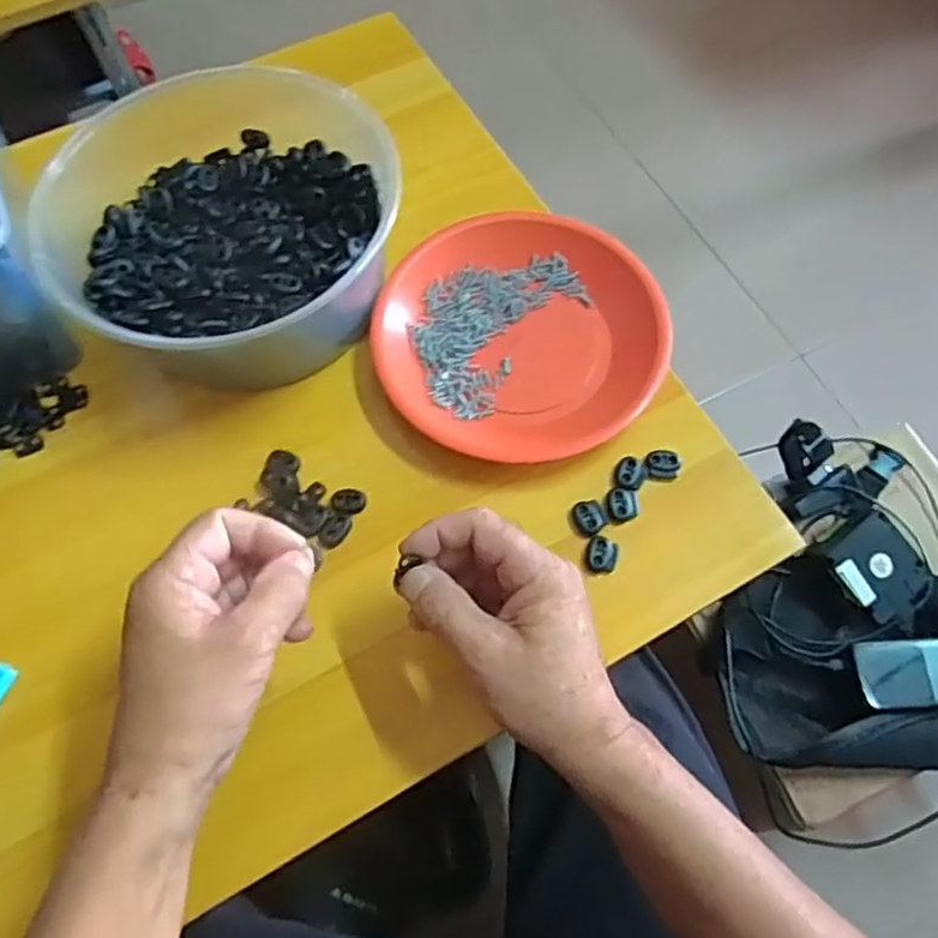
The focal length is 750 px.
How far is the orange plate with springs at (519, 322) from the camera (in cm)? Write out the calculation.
Opposite edges: (368, 337), (672, 337)
True size: about 20.5 cm
Apparent size = 672 - 368 = 304 px
Distance = focal length * true size / apparent size = 750 * 20.5 / 304 = 50.6 cm
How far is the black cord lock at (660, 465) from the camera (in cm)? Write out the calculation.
Opposite edges: (643, 465), (681, 465)
True size: about 2.4 cm
Apparent size = 681 - 643 = 38 px
Distance = focal length * true size / apparent size = 750 * 2.4 / 38 = 47.4 cm
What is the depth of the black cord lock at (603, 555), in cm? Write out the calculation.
Opposite edges: (601, 535), (601, 575)
True size: about 2.4 cm
Apparent size = 575 - 535 = 40 px
Distance = focal length * true size / apparent size = 750 * 2.4 / 40 = 45.0 cm
